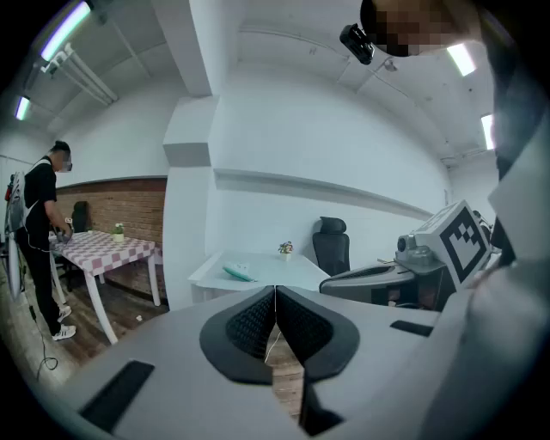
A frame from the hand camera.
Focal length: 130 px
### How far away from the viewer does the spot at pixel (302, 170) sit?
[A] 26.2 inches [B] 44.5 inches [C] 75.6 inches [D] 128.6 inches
B

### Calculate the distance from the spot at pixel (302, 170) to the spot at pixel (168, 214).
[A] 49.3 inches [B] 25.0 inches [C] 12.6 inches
A

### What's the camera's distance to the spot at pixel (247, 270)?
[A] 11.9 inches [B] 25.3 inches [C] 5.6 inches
B

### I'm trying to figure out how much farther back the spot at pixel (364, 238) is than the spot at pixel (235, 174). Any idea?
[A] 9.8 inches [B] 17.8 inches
A

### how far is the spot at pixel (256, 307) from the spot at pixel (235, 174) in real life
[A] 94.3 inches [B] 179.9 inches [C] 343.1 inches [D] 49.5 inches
D

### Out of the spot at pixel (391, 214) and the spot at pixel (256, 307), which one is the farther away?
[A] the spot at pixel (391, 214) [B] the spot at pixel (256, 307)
A

